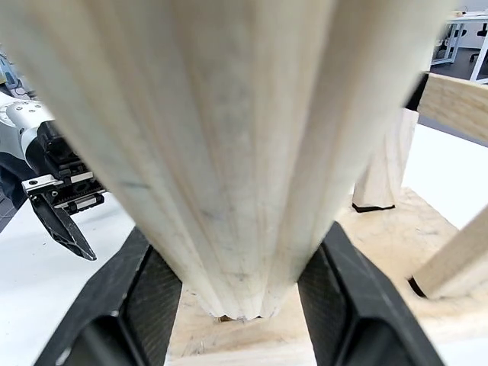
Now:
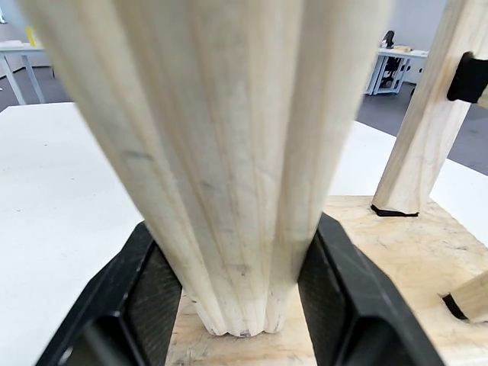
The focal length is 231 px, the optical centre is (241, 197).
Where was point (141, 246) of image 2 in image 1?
on the gripper
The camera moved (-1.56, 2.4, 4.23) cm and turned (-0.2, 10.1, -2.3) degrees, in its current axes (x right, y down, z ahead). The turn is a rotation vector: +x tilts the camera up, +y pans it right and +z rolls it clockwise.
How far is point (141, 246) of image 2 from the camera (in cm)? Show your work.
Match in image 1: it moves with the camera, so can't triangulate
Depth by eye ≈ 6.3 cm
